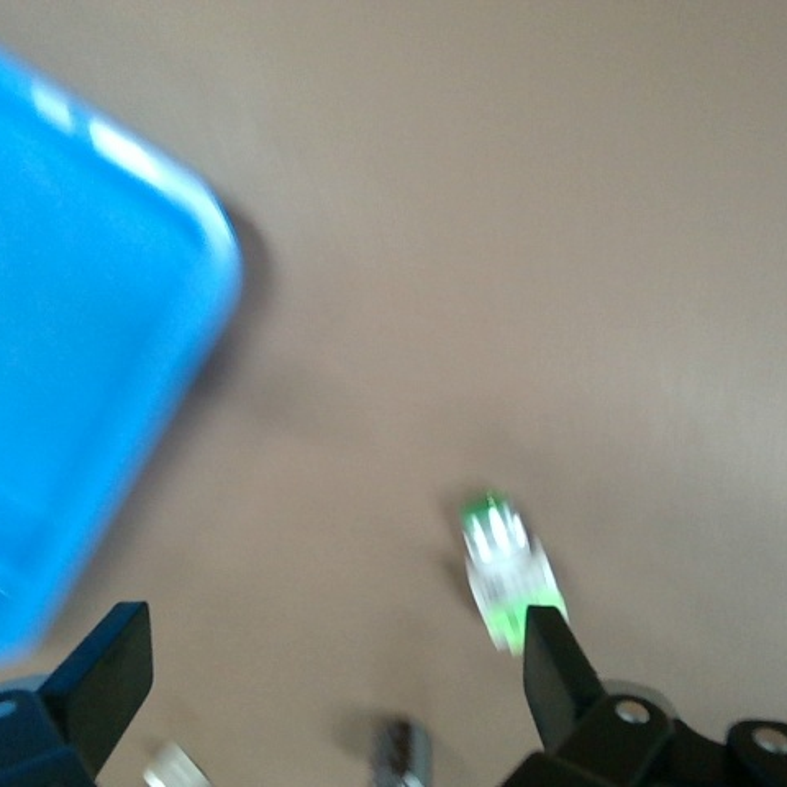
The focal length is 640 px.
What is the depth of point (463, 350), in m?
0.303
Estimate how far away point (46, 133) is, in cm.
29.6
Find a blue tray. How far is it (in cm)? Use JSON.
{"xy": [46, 271], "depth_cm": 31.5}
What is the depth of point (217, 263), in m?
0.278
